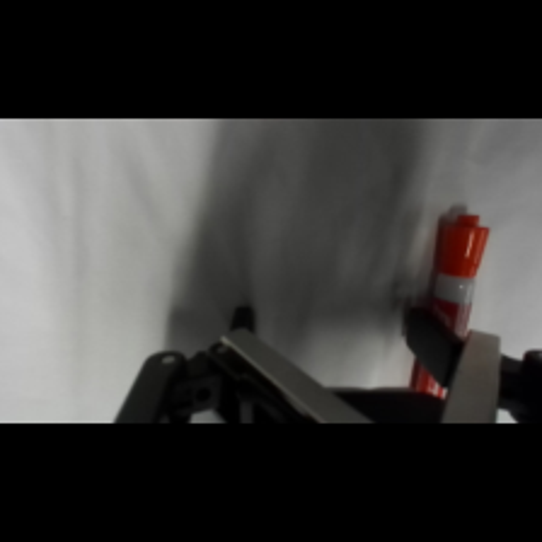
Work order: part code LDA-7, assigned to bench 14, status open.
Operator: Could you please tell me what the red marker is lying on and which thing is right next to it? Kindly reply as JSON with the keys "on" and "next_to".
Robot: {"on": "white cloth-like surface", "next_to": "gripper finger"}
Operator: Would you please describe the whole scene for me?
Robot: The photo looks onto a pale, cloth-like surface with a broad dark shadow across the middle. Two black and grey gripper fingers reach in from the bottom edge, and a red marker-like object with a pale band lies at the right. Black bars fill the top and bottom of the picture.
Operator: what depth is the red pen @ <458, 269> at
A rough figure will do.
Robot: I'd estimate 138 millimetres.
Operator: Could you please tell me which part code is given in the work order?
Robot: The part code in the work order is LDA-7.
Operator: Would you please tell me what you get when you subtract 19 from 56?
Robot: Subtracting 19 from 56 gives 37.
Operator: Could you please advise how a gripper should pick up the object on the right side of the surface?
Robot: Grasp gently across the middle of its barrel.
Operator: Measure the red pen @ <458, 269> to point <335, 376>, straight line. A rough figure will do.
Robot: Roughly 83 millimetres in a straight line.
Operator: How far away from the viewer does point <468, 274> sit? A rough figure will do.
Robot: Looks like 138 millimetres.
